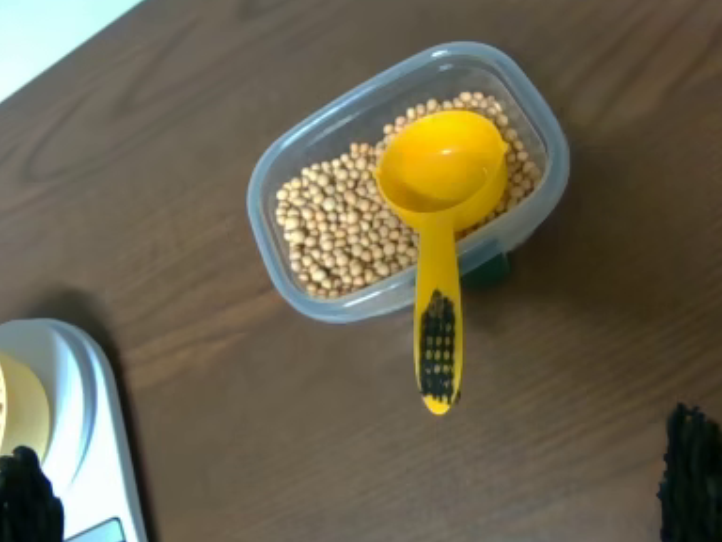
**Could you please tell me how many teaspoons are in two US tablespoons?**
There are six teaspoons in two US tablespoons.

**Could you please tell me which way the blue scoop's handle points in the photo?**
The scoop is yellow, and its handle points down.

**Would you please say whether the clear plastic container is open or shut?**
It is open.

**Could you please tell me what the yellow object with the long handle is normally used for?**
It is normally used for scooping up and transferring dry food or other loose ingredients.

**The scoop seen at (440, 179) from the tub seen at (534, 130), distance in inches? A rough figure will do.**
2 inches.

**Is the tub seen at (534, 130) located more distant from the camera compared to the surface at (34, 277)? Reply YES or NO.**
NO.

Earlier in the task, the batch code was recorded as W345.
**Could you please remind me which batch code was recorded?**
The batch code was W345.

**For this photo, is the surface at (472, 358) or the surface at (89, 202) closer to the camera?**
The surface at (472, 358).

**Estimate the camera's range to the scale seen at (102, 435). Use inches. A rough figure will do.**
15 inches.

